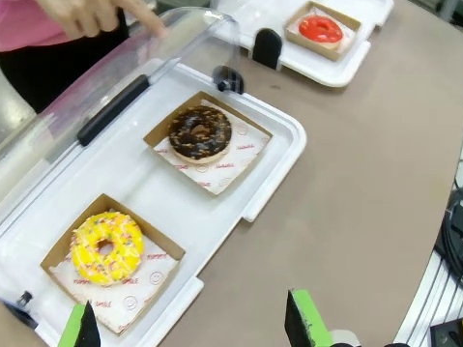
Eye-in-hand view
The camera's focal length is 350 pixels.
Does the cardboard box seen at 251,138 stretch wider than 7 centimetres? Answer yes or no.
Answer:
Yes
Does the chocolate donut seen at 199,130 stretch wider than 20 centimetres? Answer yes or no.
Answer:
No
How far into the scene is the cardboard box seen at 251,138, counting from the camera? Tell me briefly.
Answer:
51.2 centimetres.
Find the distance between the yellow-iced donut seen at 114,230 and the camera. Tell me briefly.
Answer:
43.0 centimetres or so.
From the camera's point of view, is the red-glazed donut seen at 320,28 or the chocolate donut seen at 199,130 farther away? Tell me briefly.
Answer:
That's the red-glazed donut.
